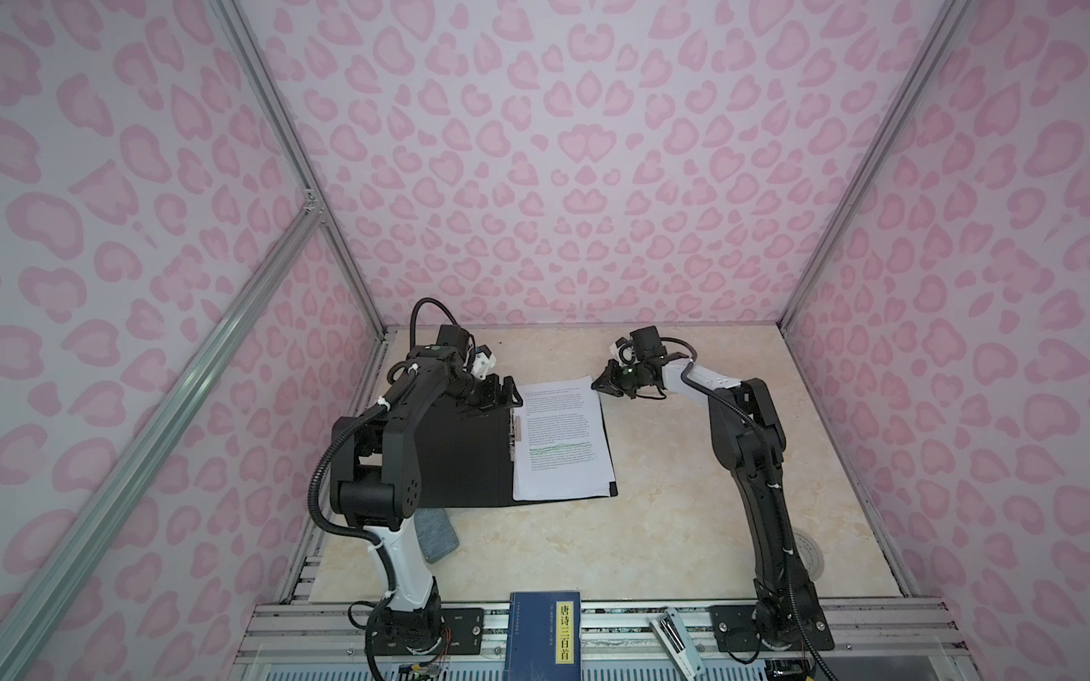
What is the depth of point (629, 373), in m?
0.970
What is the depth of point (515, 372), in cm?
112.5
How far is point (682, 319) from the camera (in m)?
1.258
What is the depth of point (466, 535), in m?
0.862
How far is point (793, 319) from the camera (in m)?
1.224
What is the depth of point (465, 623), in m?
0.753
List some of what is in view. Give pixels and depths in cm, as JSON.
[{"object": "white clip on rail", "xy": [669, 623], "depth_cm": 73.7}]
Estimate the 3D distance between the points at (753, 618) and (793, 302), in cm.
82.7
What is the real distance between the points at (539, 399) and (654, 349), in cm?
31.8
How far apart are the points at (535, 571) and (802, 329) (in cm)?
97.2
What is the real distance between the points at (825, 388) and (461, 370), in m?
0.943
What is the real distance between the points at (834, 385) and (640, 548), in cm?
66.5
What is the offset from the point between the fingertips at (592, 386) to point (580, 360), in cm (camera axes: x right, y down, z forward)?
-2.6, -6.8, 8.7
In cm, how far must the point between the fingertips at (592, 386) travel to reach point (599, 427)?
11.6
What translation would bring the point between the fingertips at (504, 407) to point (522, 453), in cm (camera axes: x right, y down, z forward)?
3.7, 10.9, 2.9
